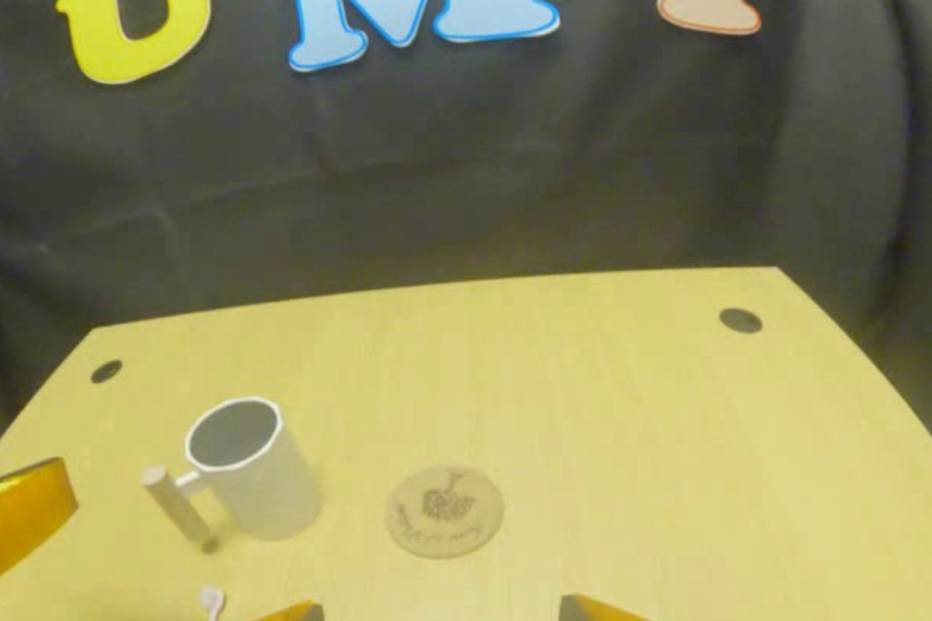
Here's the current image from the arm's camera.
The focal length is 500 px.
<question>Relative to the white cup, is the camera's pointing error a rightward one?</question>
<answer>yes</answer>
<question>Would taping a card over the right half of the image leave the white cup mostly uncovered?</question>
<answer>yes</answer>
